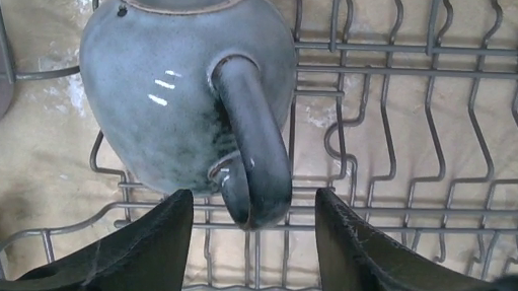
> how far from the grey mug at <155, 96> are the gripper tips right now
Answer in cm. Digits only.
5.2
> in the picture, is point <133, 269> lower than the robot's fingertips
yes
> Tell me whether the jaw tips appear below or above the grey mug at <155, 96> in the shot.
below
